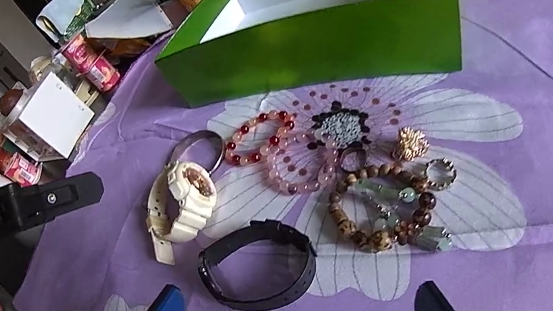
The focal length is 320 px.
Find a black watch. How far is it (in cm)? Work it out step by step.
Position in the image: (275, 231)
Edges: (212, 295), (309, 240)
Size in the image = sqrt((309 - 212)**2 + (295 - 240)**2) = 112 px
Real size ~ 6.7 cm
Distance from the camera = focal length * real size / size in the image = 320 * 6.7 / 112 = 19.1 cm
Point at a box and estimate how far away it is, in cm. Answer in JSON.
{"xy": [373, 5], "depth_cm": 19.2}
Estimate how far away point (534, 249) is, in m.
0.146
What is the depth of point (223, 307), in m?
0.199
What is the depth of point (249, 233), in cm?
20.8
